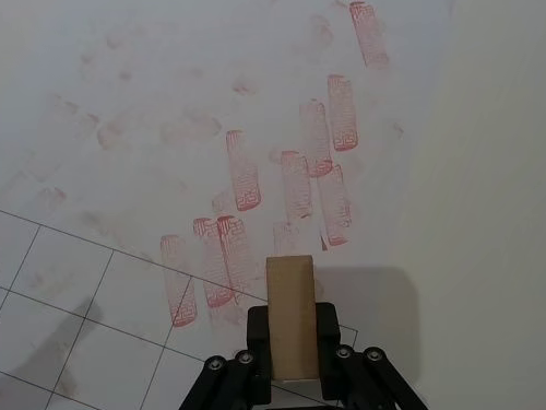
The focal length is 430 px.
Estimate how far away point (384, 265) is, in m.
0.176
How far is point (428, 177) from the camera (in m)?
0.183
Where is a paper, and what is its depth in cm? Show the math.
Pixel: (214, 112)
Endpoints: (29, 57), (409, 156)
Size in pixels = sqrt((409 - 29)^2 + (156 - 57)^2) = 393 px
True size ≈ 18.3 cm
Distance = focal length * true size / size in pixels = 430 * 18.3 / 393 = 20.0 cm
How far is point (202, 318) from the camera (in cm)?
17.4
